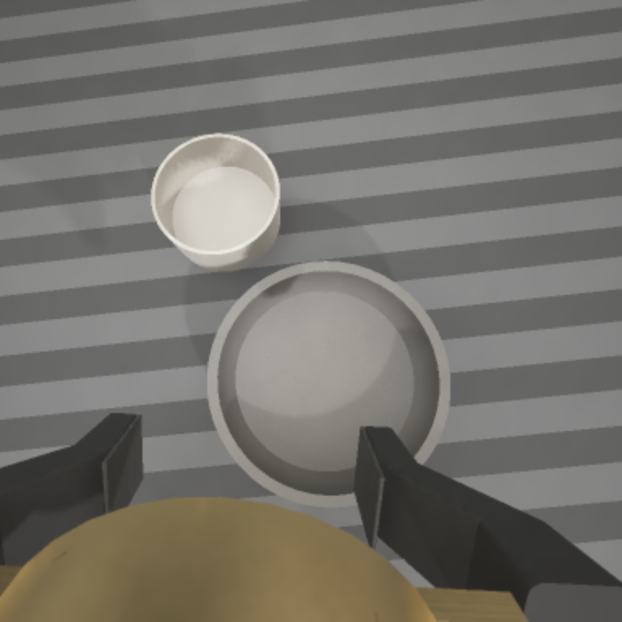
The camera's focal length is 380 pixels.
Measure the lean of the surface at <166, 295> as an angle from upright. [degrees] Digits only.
90

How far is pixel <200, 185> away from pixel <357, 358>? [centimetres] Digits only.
10.7

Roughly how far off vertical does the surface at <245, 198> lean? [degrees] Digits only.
90

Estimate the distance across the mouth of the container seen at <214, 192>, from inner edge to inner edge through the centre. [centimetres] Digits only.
4.9

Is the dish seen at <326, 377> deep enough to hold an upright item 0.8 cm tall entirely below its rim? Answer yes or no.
yes

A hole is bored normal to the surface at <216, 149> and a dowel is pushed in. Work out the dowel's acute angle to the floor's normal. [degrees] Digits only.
89

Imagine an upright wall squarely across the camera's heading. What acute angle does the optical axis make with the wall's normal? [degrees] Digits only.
80

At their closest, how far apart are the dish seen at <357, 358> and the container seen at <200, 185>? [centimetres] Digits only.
1.4

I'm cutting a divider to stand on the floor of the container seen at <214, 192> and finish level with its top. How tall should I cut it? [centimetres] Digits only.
2.2

